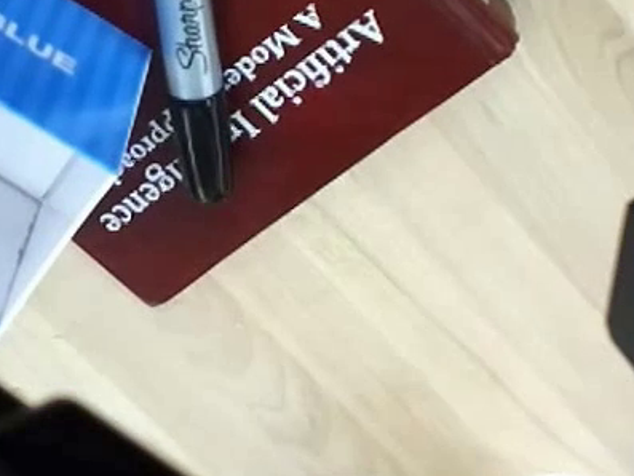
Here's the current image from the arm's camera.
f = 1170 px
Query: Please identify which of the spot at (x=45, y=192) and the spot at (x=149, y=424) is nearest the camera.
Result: The spot at (x=45, y=192).
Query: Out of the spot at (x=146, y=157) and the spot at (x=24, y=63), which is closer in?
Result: The spot at (x=24, y=63).
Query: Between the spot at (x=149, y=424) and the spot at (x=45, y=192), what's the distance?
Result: 6.6 inches.
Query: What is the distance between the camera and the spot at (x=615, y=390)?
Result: 23.4 inches.
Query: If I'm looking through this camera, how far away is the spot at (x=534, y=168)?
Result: 20.8 inches.
